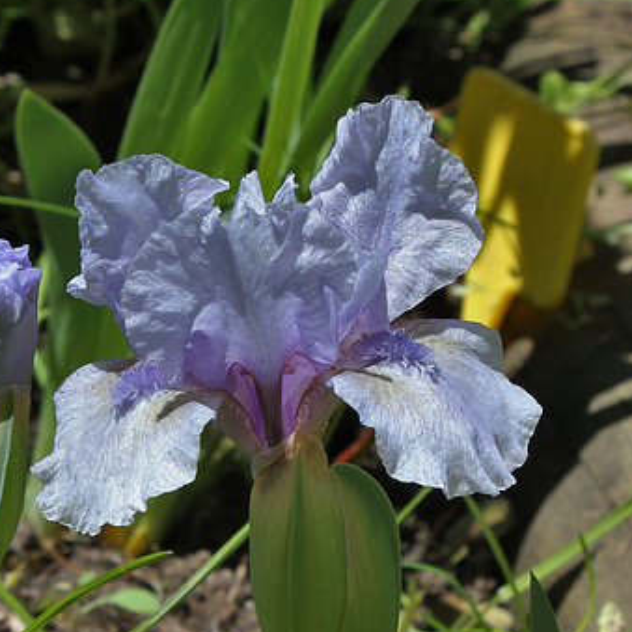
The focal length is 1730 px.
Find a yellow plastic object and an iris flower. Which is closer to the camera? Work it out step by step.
Yellow plastic object: at (521, 192), depth ≈ 45.5 cm
Iris flower: at (284, 321), depth ≈ 27.8 cm
Depths: 27.8 < 45.5
Closer: iris flower
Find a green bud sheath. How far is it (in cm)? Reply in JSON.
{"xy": [325, 604], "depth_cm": 27.8}
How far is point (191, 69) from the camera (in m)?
0.400
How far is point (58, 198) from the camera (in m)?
0.385
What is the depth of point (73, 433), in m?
0.274
